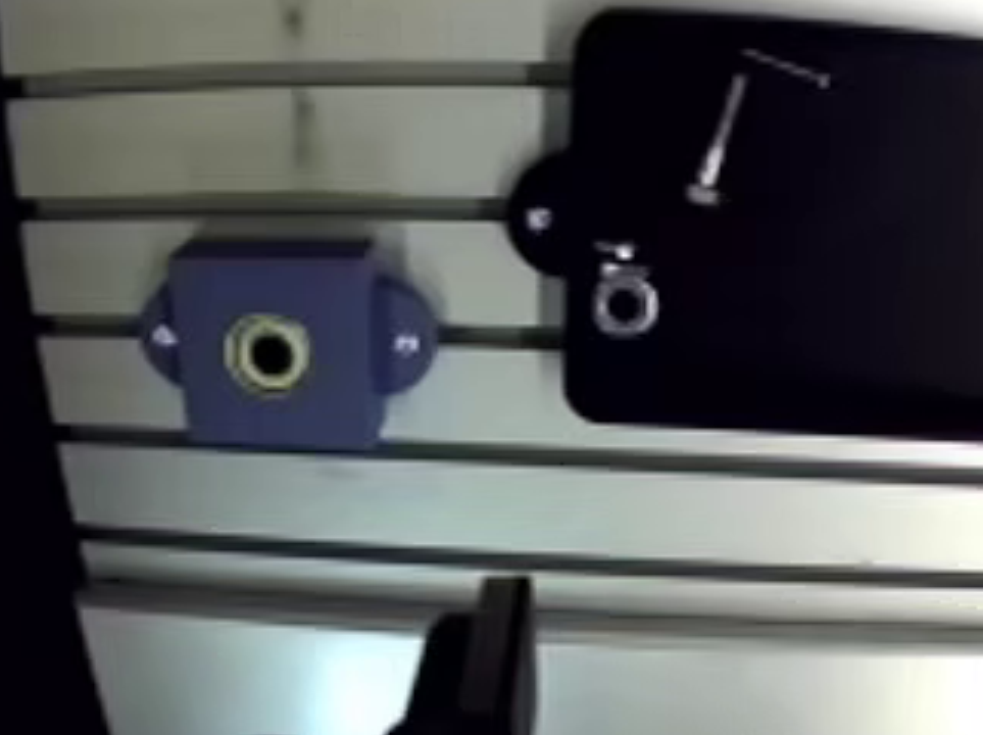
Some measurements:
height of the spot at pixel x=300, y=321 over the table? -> Its height is 2.4cm.
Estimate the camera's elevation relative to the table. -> The camera is at 40.8cm.
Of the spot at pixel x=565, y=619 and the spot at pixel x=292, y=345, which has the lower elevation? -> It's the spot at pixel x=565, y=619.
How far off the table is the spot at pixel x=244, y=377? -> It's 2.5cm up.
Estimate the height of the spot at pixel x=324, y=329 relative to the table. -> Its height is 2.4cm.
